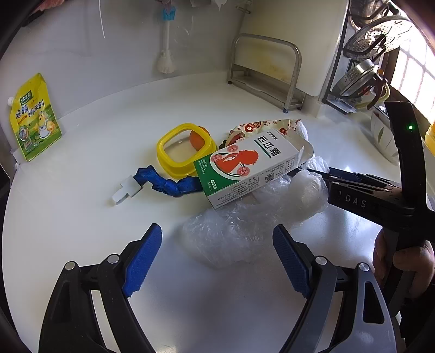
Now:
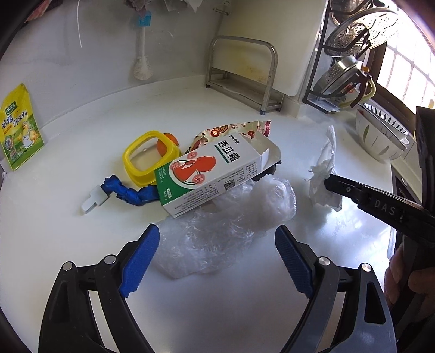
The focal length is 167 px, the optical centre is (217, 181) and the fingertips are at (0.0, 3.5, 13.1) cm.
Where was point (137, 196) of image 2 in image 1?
[176, 187]
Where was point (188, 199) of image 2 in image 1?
[232, 190]
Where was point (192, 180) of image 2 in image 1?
[236, 172]
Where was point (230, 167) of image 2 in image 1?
[272, 161]
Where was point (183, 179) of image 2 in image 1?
[227, 170]
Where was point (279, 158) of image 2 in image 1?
[311, 155]
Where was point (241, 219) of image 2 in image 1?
[282, 210]
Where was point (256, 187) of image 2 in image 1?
[293, 181]
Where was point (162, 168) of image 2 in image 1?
[203, 160]
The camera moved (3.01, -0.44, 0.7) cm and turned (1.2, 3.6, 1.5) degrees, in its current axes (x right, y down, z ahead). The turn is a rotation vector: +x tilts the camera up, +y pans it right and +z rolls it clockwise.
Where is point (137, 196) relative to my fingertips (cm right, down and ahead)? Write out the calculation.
In image 1: (176, 187)
Lens distortion: too large to triangulate
Depth by eye ≈ 15.5 cm
Right of the camera ≈ -8.1 cm
Down from the camera ≈ 1.5 cm
From the fingertips = (right, down, depth) − fingertips = (-8.1, 1.5, 15.5) − (0.0, 3.5, 13.1) = (-8.1, -2.0, 2.4) cm
Between the fingers? no
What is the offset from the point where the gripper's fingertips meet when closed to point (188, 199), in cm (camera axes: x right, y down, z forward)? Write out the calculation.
In image 1: (232, 190)
Lens distortion: small
Without the rotation = (232, 190) rotated by (-1.2, -3.6, -1.5) degrees = (222, 193)
Disparity in x = 222 − 188 = 34 px
Pixels from centre = 222 − 217 = 5 px
Depth = (focal length × move right − pixels from centre × move ahead) / disparity = (167 × 3.01 − 5 × 0.7) / 34 = (502.67 − 3.5) / 34 = 499.17 / 34 = 14.7 cm
Right of the camera = (x − centre x) × depth / focal length = (188 − 217) × 14.7 / 167 = -2.6 cm
Down from the camera = (y − centre y) × depth / focal length = (199 − 181) × 14.7 / 167 = 1.6 cm
From the fingertips = (right, down, depth) − fingertips = (-2.6, 1.6, 14.7) − (0.0, 3.5, 13.1) = (-2.6, -1.9, 1.6) cm
Between the fingers? no
